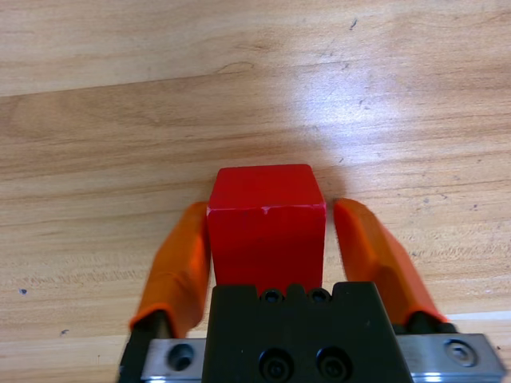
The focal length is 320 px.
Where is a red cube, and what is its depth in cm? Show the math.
Location: (265, 231)
Endpoints: (208, 233), (324, 227)
Span in pixels = sqrt((324 - 208)**2 + (233 - 227)**2) = 116 px
True span ~ 3.9 cm
Distance = focal length * true span / span in pixels = 320 * 3.9 / 116 = 10.8 cm
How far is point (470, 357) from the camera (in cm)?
7.0
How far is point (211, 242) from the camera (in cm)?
10.9
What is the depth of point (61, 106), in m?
0.129
